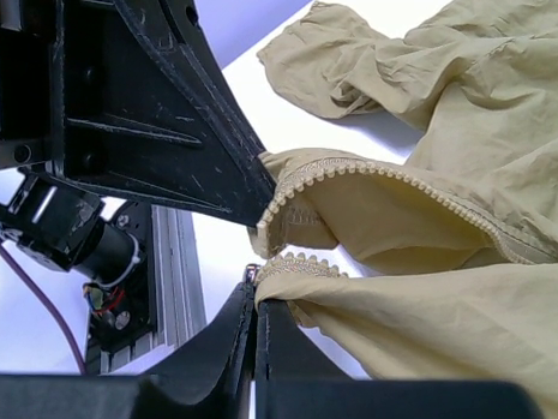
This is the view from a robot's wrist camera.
[request] is pixel (407, 64) more distant from the lens than pixel (105, 27)
Write 1 for yes and 0 for no.
[reply] 1
[request] Let me know the depth of pixel (306, 349).
[reply] 9.0 cm
[request] Estimate how far pixel (105, 27) lies from pixel (401, 315) in the physical scene.
[reply] 13.8 cm
[request] Which of pixel (133, 360) and pixel (401, 315) is the camera farther from?
[reply] pixel (133, 360)
[request] Give me the depth of pixel (64, 87).
[reply] 15.6 cm
[request] Are the camera and pixel (67, 34) separated by more than 8 cm? Write 1 for yes and 0 for no.
[reply] 1
